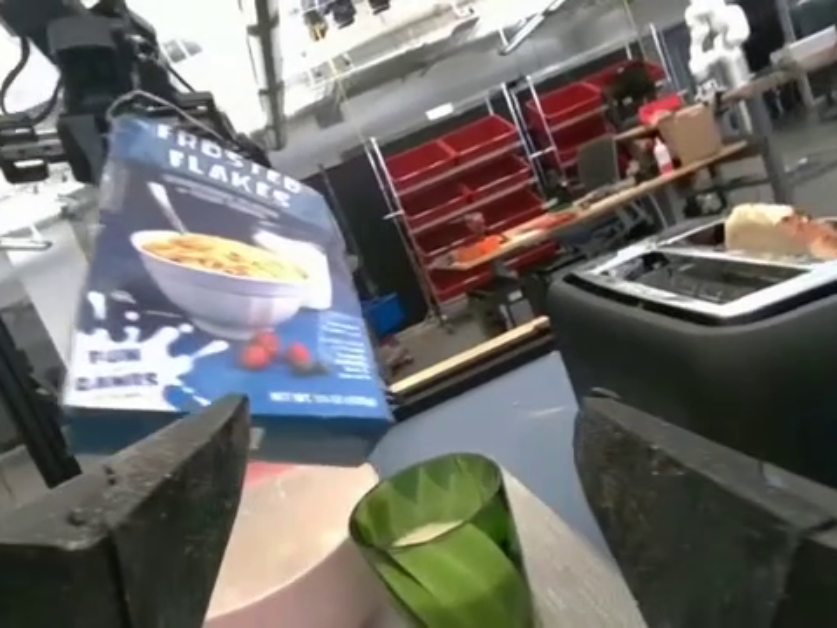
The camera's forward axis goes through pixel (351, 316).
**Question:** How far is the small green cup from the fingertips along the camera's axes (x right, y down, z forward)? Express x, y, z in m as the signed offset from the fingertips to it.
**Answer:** (0.038, 0.097, 0.176)

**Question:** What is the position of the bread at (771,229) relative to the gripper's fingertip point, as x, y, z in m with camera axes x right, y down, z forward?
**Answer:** (0.179, -0.058, 0.144)

